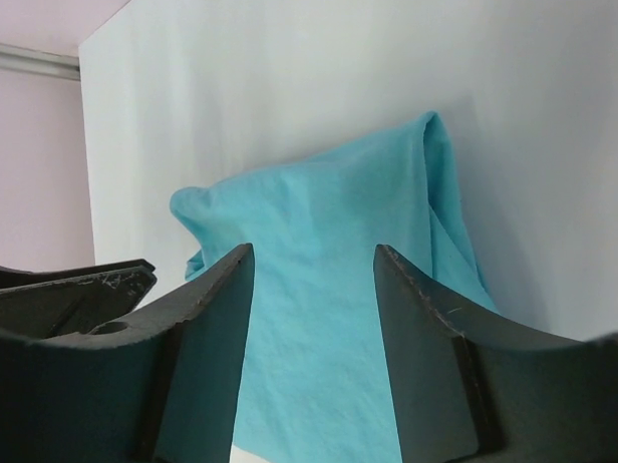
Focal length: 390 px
the spot at column 243, row 279 depth estimate = 127 mm
depth at the spot at column 532, row 18 = 188 mm
distance camera to the spot at column 569, row 72 = 178 mm
